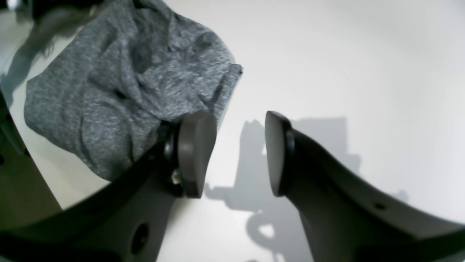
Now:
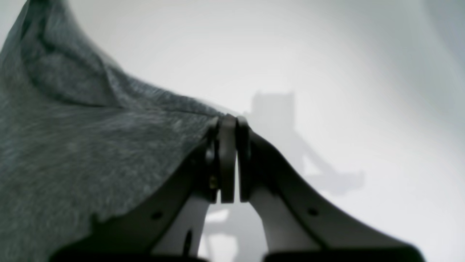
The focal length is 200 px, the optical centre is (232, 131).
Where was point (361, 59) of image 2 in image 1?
out of view
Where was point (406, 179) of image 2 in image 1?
[451, 46]
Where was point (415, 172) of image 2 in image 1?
[459, 39]
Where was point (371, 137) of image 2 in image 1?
[408, 20]
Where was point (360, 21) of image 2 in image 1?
out of view
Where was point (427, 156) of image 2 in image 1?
out of view
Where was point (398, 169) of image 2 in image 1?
[441, 39]
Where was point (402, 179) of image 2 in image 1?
[447, 47]
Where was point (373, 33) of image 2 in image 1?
out of view
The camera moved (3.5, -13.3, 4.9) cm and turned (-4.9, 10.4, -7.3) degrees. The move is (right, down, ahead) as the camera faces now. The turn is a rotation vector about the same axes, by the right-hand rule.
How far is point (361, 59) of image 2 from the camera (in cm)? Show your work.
Match in image 1: out of view, so can't triangulate
Depth ≈ 22.6 cm
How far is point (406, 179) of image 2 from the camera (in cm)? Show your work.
Match in image 1: (451, 46)
Lens distortion: too large to triangulate
Depth ≈ 20.1 cm
